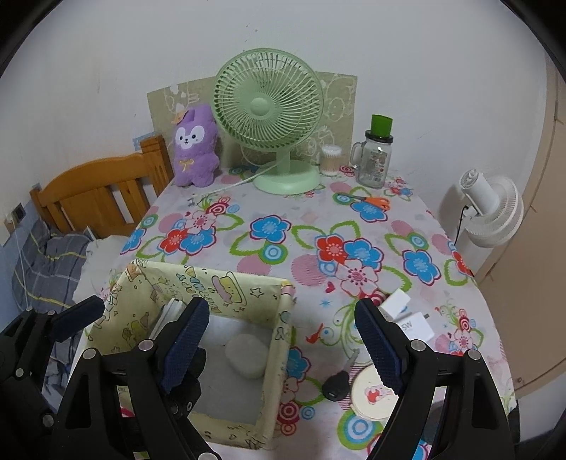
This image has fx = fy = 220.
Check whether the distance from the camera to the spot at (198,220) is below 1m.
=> yes
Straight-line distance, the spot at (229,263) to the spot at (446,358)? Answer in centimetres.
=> 32.8cm
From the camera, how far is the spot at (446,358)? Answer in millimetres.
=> 57mm
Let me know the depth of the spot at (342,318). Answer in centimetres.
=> 27.2cm
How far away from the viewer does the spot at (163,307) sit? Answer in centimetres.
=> 27.4cm
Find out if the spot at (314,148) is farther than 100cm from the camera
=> no
